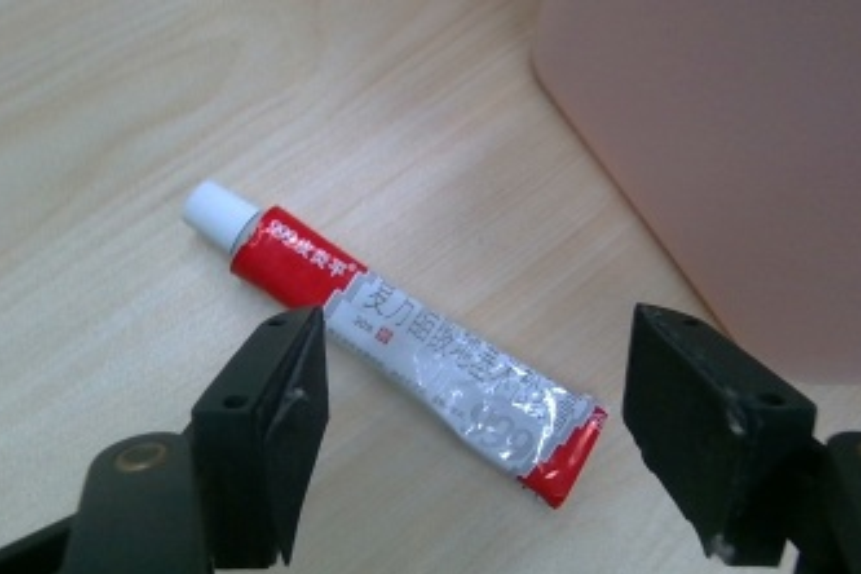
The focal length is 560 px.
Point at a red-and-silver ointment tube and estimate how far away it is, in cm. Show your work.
Pixel: (528, 422)
Endpoints: (200, 187), (583, 460)
Size in pixels = sqrt((583 - 200)^2 + (460 - 187)^2) = 470 px
True size ≈ 12.7 cm
Depth = focal length * true size / size in pixels = 560 * 12.7 / 470 = 15.1 cm
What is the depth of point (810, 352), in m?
0.154
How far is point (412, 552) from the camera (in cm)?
15.5
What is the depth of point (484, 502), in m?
0.161
